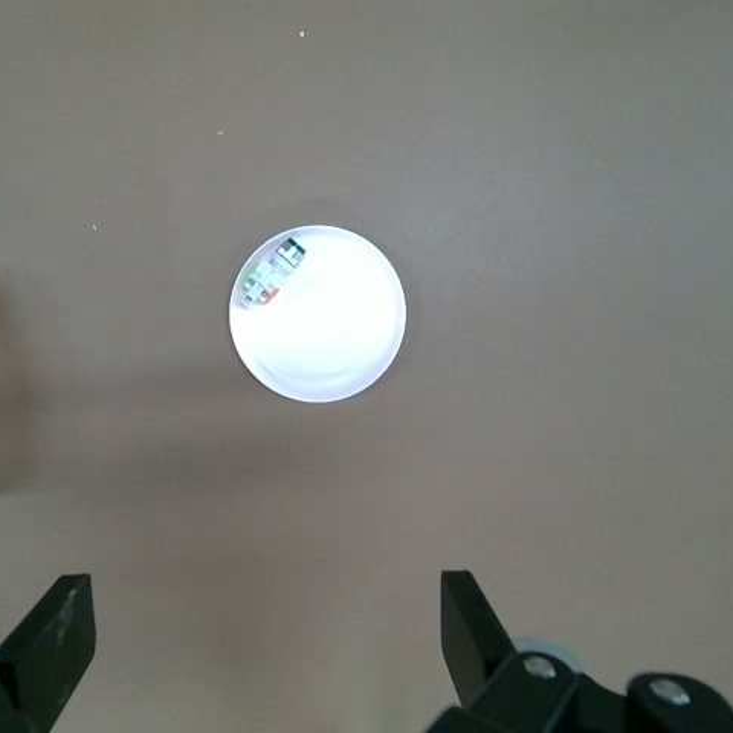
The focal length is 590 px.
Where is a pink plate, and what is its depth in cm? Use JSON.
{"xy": [333, 367], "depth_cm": 63.6}
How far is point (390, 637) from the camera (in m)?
0.683
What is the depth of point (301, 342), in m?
0.634
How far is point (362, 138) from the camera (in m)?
0.611
